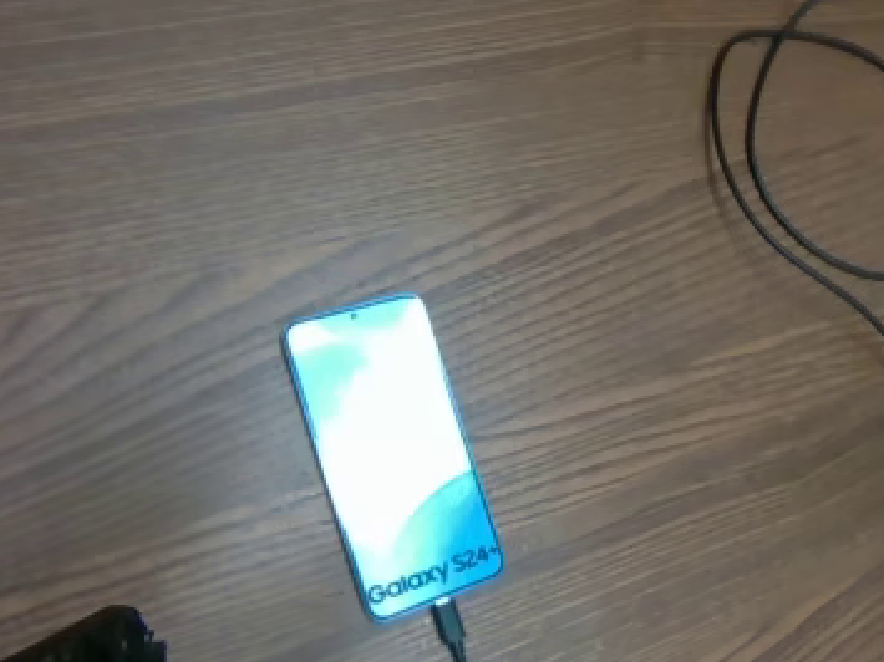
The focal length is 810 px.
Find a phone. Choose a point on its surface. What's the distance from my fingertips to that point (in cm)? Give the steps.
Where the fingertips would meet: at (546, 653), depth ~ 9.5 cm
Phone: at (367, 369), depth ~ 42.1 cm
Ahead = object depth - fingertip depth = 42.1 - 9.5 = 32.6 cm
Right of the fingertips ~ -9.6 cm
Down from the fingertips ~ -3.3 cm
Total distance = sqrt(ahead**2 + right**2 + down**2) = sqrt(32.6**2 + (-9.6)**2 + (-3.3)**2) = 34.1 cm
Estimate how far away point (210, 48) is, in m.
0.430
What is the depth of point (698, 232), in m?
0.522
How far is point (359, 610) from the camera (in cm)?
40.6
